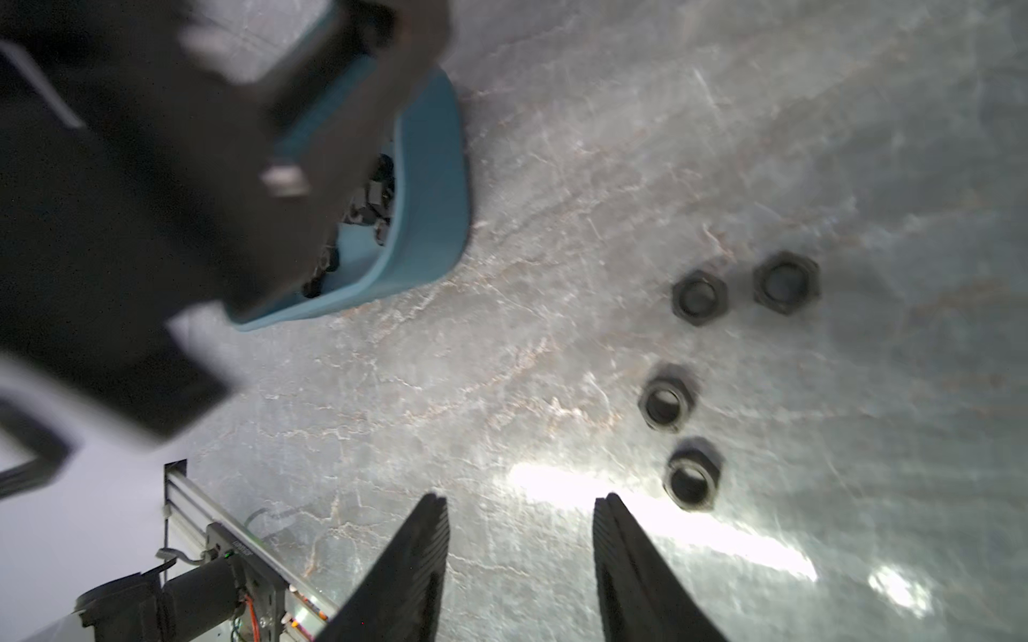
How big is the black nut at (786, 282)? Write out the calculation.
Physical size: about 2.2 cm
Edge pixels: (785, 251), (788, 314)
Apparent size = sqrt((788 - 785)^2 + (314 - 251)^2) = 63 px
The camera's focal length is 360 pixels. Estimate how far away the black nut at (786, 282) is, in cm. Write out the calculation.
Depth = focal length * physical size / apparent size = 360 * 2.2 / 63 = 12.6 cm
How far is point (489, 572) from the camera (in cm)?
22.3
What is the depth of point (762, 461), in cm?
14.5
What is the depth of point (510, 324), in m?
0.214
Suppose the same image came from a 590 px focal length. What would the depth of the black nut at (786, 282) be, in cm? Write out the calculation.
Depth = focal length * physical size / apparent size = 590 * 2.2 / 63 = 20.6 cm
